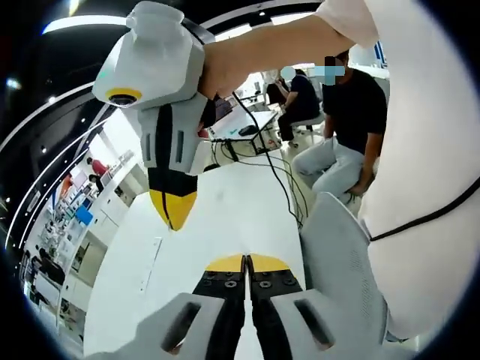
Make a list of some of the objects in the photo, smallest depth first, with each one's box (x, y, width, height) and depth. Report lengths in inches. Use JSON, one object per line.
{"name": "white desk", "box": [84, 163, 220, 197], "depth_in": 23.7}
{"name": "black computer mouse", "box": [238, 124, 19, 12], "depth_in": 28.8}
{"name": "white desk", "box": [211, 106, 66, 35], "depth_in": 35.2}
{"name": "gray stool", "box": [291, 112, 34, 19], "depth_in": 68.8}
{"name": "white cabinet", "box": [102, 192, 26, 33], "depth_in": 74.5}
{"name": "white desk", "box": [242, 94, 26, 18], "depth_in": 75.7}

